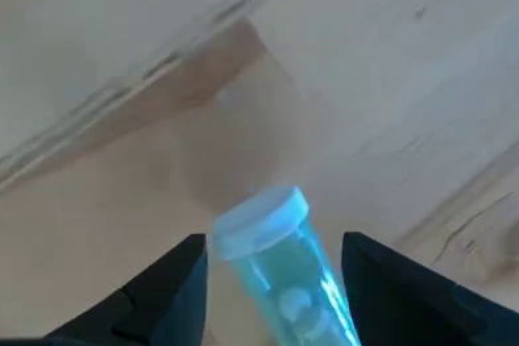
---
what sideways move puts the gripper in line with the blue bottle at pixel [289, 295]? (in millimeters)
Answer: right: 3 mm
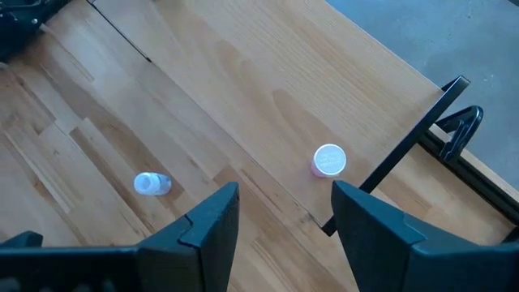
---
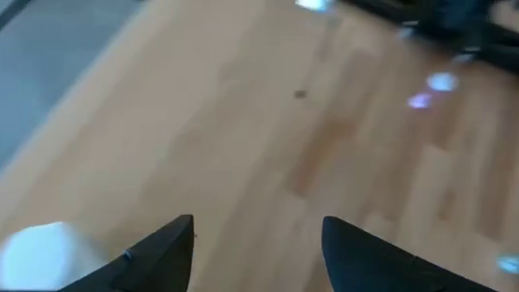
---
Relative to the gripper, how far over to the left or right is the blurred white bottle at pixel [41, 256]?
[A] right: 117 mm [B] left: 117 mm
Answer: [B] left: 117 mm
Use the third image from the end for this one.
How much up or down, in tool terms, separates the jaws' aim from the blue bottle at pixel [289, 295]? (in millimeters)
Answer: down: 19 mm
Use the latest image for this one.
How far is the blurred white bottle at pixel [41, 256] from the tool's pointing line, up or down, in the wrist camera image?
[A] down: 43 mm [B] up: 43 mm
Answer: [A] down: 43 mm
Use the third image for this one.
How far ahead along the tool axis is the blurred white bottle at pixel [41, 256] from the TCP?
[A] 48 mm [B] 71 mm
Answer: [A] 48 mm
